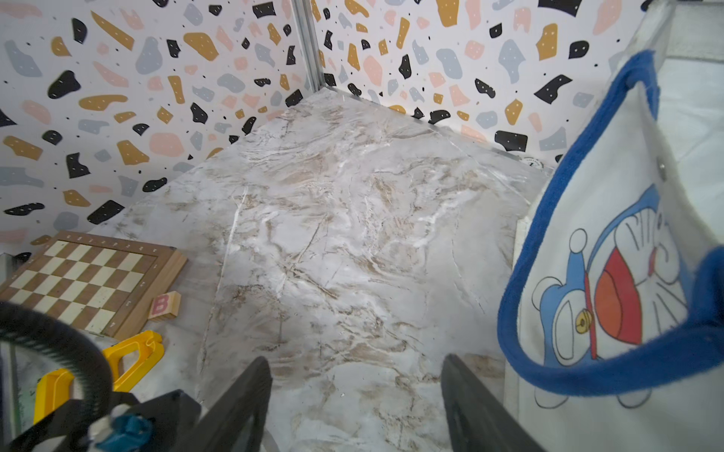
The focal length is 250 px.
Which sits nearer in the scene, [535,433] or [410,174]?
[535,433]

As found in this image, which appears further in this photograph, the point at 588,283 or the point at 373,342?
the point at 373,342

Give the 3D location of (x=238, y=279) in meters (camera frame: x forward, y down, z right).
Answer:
(0.361, 0.074, -0.169)

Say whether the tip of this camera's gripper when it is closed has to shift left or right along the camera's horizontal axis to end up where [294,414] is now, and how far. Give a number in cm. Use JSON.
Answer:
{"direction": "left", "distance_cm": 6.4}

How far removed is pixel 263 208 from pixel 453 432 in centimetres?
41.6

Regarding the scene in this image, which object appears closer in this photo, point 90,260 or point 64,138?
point 90,260

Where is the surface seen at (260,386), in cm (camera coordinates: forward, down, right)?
(8.5, 5.1, -3.2)

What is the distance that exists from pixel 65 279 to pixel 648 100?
63.0 cm

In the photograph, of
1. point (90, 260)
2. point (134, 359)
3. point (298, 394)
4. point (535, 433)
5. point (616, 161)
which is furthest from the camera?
point (90, 260)

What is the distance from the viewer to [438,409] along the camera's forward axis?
0.247 m

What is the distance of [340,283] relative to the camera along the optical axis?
1.116ft

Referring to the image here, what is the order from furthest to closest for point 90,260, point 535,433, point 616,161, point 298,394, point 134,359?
point 90,260, point 134,359, point 298,394, point 535,433, point 616,161

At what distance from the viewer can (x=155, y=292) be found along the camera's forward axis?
1.134 ft

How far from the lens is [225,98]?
1.948ft

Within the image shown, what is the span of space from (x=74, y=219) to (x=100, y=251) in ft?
0.675

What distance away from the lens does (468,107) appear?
1.604 feet

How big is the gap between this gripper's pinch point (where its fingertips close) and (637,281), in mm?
179

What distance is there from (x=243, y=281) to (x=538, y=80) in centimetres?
52.6

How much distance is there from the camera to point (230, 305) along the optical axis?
1.112 feet

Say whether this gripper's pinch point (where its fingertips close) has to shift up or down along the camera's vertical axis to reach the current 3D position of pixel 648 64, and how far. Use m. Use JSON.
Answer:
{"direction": "up", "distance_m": 0.138}

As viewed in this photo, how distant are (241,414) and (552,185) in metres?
0.250

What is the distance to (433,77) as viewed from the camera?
503 millimetres

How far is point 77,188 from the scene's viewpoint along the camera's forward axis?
1.573 feet

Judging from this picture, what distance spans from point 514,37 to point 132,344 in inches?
25.60

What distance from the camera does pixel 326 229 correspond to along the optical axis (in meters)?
0.397

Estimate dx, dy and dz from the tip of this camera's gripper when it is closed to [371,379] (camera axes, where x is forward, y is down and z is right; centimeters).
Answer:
(17.4, 10.3, 1.5)

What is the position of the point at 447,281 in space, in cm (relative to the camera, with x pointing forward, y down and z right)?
(32.4, 6.8, 11.5)
